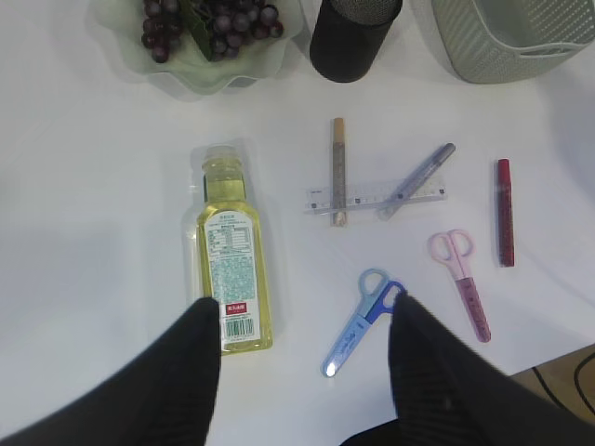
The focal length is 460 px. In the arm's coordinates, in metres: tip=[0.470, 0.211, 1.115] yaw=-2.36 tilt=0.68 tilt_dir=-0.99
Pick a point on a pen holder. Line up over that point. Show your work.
Pen holder: pixel (351, 28)
Where the gripper would land: (247, 341)
Offset right in the image ≈ 0.093 m
Offset up in the image ≈ 0.307 m
Image right, in the arm's axes = (cos(yaw), sin(yaw)) = (cos(-2.36), sin(-2.36)) = (-0.710, -0.704)
Image up, in the arm's axes = (-sin(yaw), cos(yaw)) = (0.704, -0.710)
Move = offset right · image right + offset up · image up = 0.093 · (-0.710, -0.704) + 0.307 · (0.704, -0.710) = (0.150, -0.283) m
Target = tip + move = (0.470, 0.211) + (0.150, -0.283) = (0.620, -0.072) m
Distance to move = √(0.150² + (-0.283)²) = 0.320 m
Lined up before the move (within 0.02 m)? 0.320 ≥ 0.02, so no
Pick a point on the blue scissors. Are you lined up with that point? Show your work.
Blue scissors: pixel (373, 306)
Where the gripper would land: (247, 341)
Offset right in the image ≈ 0.132 m
Offset up in the image ≈ 0.037 m
Image right, in the arm's axes = (cos(yaw), sin(yaw)) = (cos(-2.36), sin(-2.36)) = (-0.710, -0.704)
Image up, in the arm's axes = (-sin(yaw), cos(yaw)) = (0.704, -0.710)
Move = offset right · image right + offset up · image up = 0.132 · (-0.710, -0.704) + 0.037 · (0.704, -0.710) = (-0.068, -0.119) m
Target = tip + move = (0.470, 0.211) + (-0.068, -0.119) = (0.402, 0.092) m
Distance to move = √((-0.068)² + (-0.119)²) = 0.137 m
Lined up (within 0.02 m)? 0.137 ≥ 0.02, so no
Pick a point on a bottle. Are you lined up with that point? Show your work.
Bottle: pixel (228, 225)
Where the gripper would land: (247, 341)
Offset right in the image ≈ -0.022 m
Offset up in the image ≈ 0.102 m
Image right, in the arm's axes = (cos(yaw), sin(yaw)) = (cos(-2.36), sin(-2.36)) = (-0.710, -0.704)
Image up, in the arm's axes = (-sin(yaw), cos(yaw)) = (0.704, -0.710)
Move = offset right · image right + offset up · image up = -0.022 · (-0.710, -0.704) + 0.102 · (0.704, -0.710) = (0.087, -0.057) m
Target = tip + move = (0.470, 0.211) + (0.087, -0.057) = (0.557, 0.154) m
Distance to move = √(0.087² + (-0.057)²) = 0.104 m
Lined up (within 0.02 m)? 0.104 ≥ 0.02, so no
